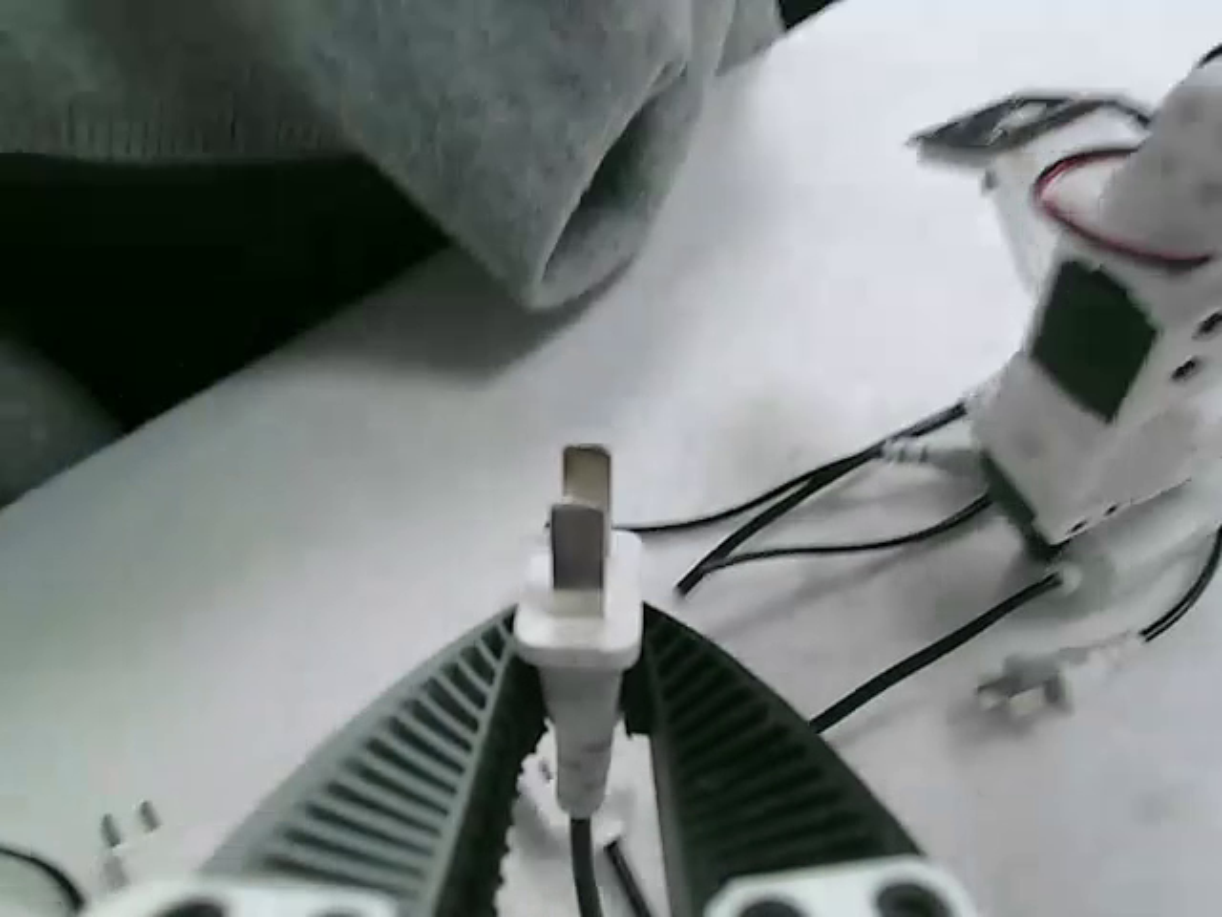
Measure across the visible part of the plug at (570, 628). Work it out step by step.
True size: about 1.7 cm
Opposite edges: (515, 615), (639, 645)
Apparent size = sqrt((639 - 515)^2 + (645 - 615)^2) = 128 px
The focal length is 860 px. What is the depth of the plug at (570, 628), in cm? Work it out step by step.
Distance from the camera = focal length * true size / apparent size = 860 * 1.7 / 128 = 11.4 cm
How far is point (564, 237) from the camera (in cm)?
36.1
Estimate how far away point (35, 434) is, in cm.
37.2
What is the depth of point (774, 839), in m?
0.083
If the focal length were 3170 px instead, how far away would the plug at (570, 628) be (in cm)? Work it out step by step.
Distance from the camera = focal length * true size / apparent size = 3170 * 1.7 / 128 = 42.1 cm
